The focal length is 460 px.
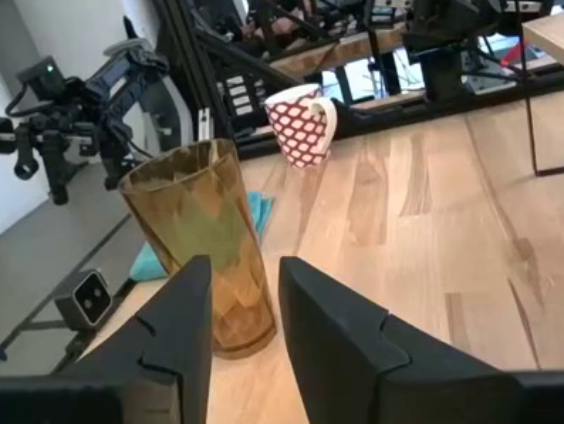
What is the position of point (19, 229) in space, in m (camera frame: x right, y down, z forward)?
(-2.383, 0.166, 3.909)

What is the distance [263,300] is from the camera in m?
0.367

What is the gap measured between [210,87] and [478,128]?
40.7cm

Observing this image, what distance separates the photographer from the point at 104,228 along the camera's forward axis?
333.4 cm

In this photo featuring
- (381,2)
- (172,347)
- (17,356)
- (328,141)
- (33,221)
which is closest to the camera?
(172,347)

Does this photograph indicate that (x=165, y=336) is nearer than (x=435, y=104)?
Yes

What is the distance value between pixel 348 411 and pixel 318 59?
177.1cm

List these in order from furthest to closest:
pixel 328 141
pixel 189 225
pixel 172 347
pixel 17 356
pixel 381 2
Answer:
pixel 17 356 > pixel 328 141 > pixel 381 2 > pixel 189 225 > pixel 172 347

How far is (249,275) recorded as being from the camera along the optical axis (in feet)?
1.137

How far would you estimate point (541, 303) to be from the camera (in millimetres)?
342

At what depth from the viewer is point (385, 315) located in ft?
0.266

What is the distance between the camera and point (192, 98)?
805mm

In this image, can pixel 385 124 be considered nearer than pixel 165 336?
No

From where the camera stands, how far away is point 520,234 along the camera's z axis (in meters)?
0.416

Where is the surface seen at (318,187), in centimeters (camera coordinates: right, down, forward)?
(4.6, -3.3, 62.3)

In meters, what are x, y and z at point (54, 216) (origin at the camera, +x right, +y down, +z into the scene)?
(-2.066, 0.048, 3.965)

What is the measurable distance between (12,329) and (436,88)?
2.478 metres

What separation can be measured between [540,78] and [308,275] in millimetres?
712

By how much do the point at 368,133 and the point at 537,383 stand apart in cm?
73.9

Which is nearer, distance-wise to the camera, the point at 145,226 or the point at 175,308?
the point at 175,308

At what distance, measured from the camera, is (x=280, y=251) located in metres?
0.499

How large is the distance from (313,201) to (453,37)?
0.237 meters

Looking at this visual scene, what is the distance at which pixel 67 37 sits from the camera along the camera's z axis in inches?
170.38
